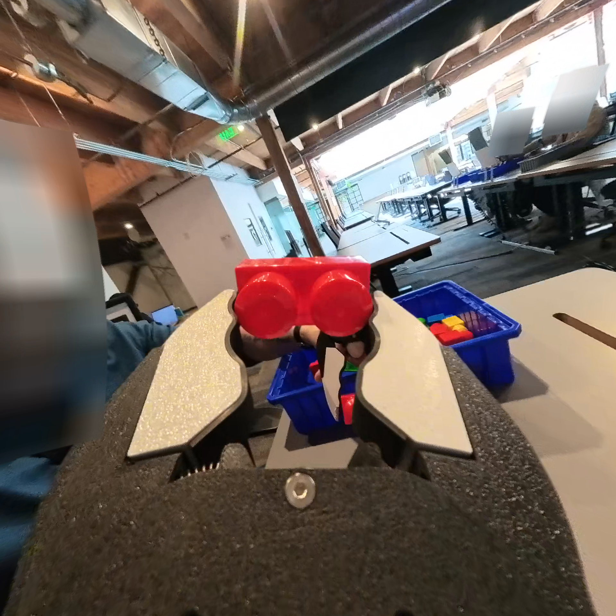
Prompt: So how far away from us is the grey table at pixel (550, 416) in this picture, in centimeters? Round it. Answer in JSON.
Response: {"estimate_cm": 34}

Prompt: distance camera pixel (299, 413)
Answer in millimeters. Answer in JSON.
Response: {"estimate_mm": 477}

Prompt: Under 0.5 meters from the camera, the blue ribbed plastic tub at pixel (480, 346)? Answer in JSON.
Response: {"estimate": true}

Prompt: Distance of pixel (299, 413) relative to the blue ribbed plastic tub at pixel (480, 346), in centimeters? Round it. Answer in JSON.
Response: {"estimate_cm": 32}

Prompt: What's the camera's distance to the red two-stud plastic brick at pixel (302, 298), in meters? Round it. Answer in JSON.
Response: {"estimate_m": 0.12}

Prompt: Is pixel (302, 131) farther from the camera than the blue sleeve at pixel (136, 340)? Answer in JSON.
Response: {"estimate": true}

